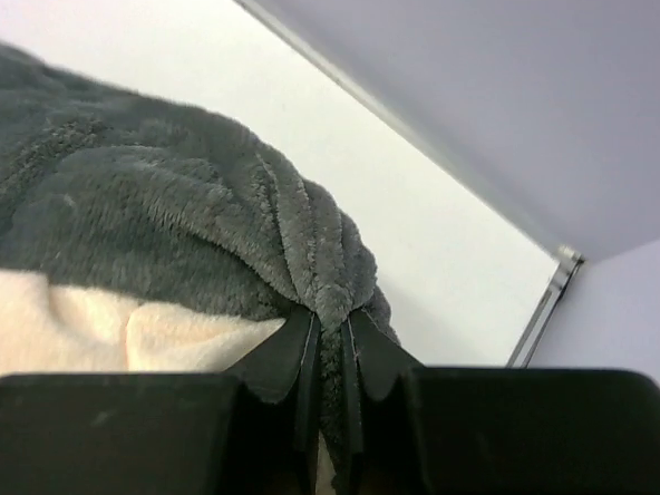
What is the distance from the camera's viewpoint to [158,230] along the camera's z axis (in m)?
0.139

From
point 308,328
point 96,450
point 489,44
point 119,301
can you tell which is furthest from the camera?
point 489,44

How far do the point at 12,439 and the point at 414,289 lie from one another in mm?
543

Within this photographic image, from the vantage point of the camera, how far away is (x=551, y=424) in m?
0.031

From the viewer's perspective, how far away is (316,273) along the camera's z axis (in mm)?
120

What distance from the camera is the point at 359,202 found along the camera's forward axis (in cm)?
58.0

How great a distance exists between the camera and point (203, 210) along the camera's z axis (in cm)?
13.5

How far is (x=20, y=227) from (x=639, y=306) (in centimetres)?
56.2

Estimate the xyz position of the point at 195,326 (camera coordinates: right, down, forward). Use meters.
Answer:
(-0.040, 0.023, 0.131)

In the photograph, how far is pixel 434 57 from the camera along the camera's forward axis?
0.542 meters

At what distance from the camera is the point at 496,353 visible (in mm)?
556

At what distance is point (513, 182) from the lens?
23.93 inches

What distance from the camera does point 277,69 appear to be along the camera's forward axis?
0.621 meters

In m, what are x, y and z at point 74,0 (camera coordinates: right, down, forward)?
(-0.345, -0.333, 0.580)

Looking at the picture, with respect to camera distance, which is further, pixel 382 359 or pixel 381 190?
pixel 381 190

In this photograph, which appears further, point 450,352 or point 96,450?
point 450,352

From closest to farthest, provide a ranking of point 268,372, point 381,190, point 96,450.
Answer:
point 96,450, point 268,372, point 381,190

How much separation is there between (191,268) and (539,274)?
0.587 m

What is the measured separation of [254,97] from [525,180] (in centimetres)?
38.5

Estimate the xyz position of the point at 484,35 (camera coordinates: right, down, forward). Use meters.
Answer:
(0.172, -0.236, 0.481)

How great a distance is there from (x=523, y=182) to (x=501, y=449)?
2.064ft

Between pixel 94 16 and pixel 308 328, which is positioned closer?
pixel 308 328

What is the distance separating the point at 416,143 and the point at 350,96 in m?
0.118
